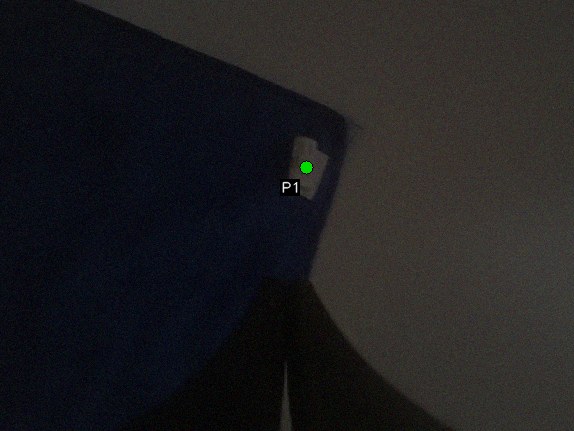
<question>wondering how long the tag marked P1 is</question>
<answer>It's about 30mm long.</answer>
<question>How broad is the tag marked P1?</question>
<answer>Looks like 18mm.</answer>
